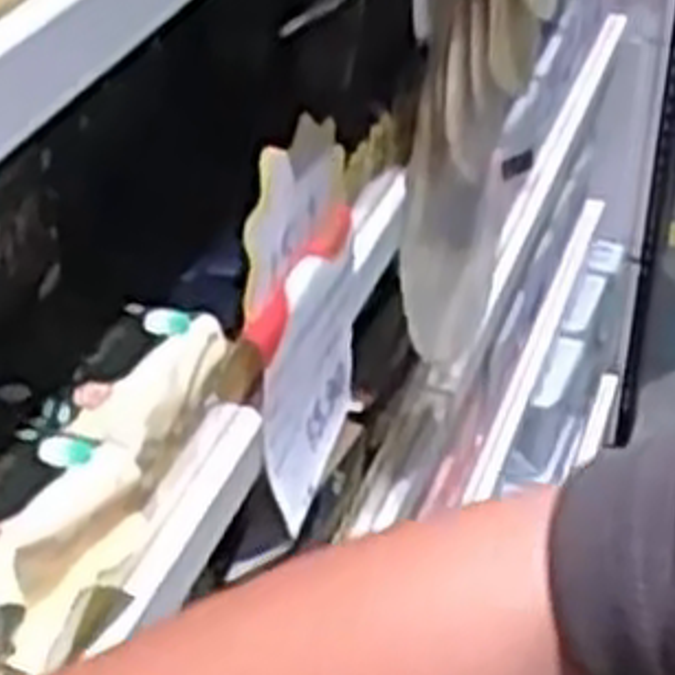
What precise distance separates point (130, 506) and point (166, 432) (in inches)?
1.69

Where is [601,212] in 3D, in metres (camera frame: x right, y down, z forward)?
(0.383, -0.182, 2.308)

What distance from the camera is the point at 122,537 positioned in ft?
1.95

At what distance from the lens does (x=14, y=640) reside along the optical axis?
53.4 cm

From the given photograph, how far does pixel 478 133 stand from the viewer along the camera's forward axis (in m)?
0.97

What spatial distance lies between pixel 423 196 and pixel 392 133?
0.06 m

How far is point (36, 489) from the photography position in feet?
1.81

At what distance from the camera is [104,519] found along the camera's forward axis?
0.57 m

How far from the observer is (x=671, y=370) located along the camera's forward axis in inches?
110.24

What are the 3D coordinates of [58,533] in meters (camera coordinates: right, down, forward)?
(-0.094, 0.066, 0.543)

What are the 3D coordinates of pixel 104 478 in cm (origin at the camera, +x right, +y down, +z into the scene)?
(-8.3, 5.0, 57.5)

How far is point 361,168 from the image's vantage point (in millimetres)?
886

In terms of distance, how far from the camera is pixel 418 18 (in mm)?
890

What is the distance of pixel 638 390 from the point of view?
2691mm

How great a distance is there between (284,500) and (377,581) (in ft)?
1.48
